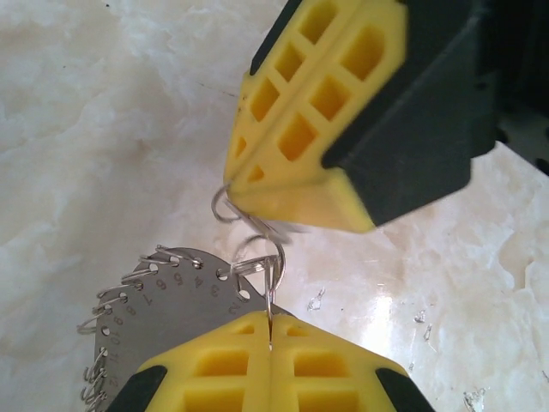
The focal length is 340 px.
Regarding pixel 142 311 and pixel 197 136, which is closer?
pixel 142 311

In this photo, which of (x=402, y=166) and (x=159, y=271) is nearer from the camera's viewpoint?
(x=402, y=166)

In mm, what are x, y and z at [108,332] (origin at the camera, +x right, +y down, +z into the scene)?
(-65, 50, 136)

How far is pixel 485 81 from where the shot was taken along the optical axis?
78 millimetres

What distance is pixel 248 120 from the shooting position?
0.313 feet

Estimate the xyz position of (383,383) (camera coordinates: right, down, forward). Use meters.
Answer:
(0.020, 0.031, 0.059)

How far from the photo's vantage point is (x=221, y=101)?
0.26 m

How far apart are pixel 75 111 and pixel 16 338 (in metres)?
0.14

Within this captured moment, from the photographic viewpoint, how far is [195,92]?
25.5 centimetres

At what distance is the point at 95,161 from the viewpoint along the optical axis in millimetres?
217

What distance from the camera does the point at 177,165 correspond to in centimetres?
22.9

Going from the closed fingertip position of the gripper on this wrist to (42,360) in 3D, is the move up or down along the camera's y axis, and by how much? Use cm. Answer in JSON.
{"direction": "down", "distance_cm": 4.3}

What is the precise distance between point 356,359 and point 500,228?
25.5cm

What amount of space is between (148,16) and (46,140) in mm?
136

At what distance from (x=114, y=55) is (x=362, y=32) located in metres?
0.24

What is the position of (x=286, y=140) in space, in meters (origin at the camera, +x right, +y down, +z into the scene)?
(0.004, -0.017, 0.086)

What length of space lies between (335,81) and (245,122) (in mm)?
30

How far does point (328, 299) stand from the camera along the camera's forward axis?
212mm

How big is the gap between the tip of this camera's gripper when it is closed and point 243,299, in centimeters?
1.5

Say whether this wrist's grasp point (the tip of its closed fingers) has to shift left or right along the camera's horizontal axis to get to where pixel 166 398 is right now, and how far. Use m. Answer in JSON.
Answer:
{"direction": "left", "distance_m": 0.018}

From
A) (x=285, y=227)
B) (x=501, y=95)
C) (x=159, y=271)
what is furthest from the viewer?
(x=285, y=227)

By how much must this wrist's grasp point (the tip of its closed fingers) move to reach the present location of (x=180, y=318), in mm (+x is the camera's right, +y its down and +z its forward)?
(-32, 4, 24)

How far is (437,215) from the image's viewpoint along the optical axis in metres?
0.26

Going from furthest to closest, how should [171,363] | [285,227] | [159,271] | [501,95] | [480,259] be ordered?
1. [480,259]
2. [285,227]
3. [159,271]
4. [501,95]
5. [171,363]

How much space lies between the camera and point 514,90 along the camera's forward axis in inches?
3.29

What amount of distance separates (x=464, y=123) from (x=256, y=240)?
0.16 m

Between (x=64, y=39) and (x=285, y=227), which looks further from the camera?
(x=64, y=39)
